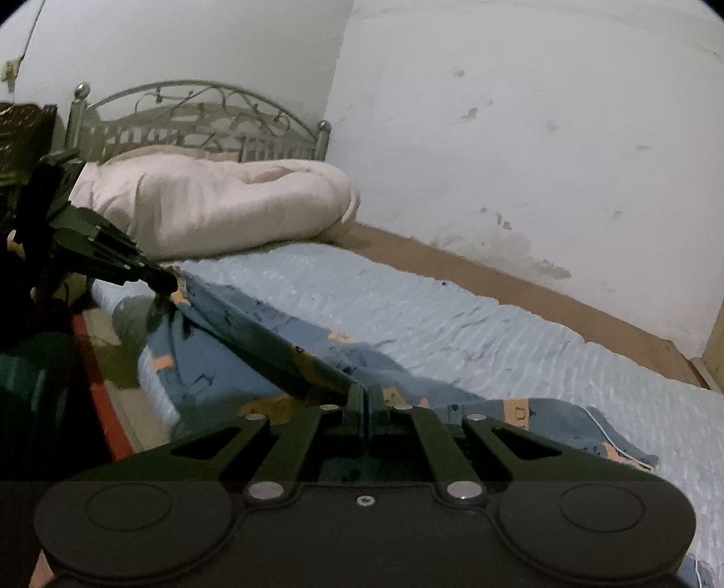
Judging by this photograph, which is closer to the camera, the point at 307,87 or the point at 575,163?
the point at 575,163

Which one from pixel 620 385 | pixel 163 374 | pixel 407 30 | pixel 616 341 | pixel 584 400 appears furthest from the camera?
pixel 407 30

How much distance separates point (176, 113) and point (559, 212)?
177.5 centimetres

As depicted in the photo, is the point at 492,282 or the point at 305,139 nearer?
the point at 492,282

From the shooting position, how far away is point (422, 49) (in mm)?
1425

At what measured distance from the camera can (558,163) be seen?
1.199 metres

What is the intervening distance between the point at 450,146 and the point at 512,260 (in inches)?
24.76

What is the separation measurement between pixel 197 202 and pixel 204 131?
43.11 inches

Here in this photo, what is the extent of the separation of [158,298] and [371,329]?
0.933 ft

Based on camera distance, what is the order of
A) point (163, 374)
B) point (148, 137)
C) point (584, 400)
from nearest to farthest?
point (163, 374) → point (584, 400) → point (148, 137)

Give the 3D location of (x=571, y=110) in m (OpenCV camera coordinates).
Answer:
(0.888, -0.864, 1.093)

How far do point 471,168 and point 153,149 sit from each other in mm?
1453

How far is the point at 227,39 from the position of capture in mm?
1173

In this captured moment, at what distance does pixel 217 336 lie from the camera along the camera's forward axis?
11.74 inches

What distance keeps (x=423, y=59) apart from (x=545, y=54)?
2.166 ft

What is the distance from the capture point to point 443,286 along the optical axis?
2.465 ft

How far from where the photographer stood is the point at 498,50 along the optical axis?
3.933ft

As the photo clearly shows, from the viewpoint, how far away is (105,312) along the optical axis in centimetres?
41.3

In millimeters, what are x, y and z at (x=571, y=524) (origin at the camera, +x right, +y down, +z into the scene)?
(35, 37, 41)

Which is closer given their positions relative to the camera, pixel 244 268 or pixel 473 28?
pixel 244 268

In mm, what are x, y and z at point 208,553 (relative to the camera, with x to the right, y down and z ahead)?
(-24, 37, 37)

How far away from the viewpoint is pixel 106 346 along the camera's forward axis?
0.351m

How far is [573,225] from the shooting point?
121.7cm
